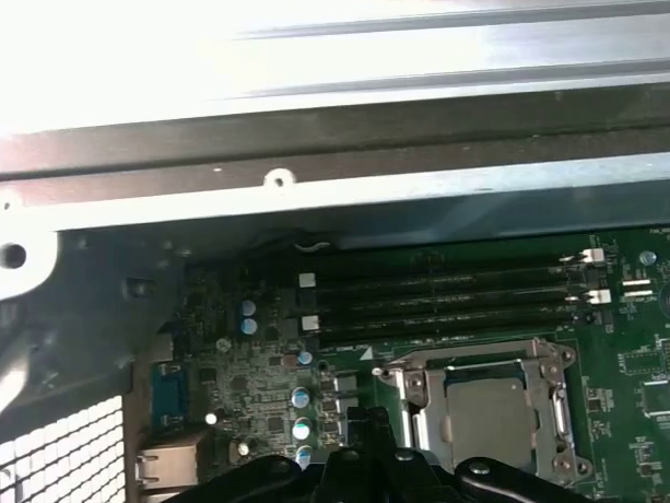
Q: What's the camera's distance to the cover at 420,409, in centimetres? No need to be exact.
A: 21
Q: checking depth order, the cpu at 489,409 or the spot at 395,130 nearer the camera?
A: spot at 395,130
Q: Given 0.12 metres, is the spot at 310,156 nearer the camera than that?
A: Yes
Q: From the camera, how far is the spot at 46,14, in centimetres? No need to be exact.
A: 27
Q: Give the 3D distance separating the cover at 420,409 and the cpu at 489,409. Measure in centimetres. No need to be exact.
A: 3
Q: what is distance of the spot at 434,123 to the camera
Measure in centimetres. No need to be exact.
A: 8
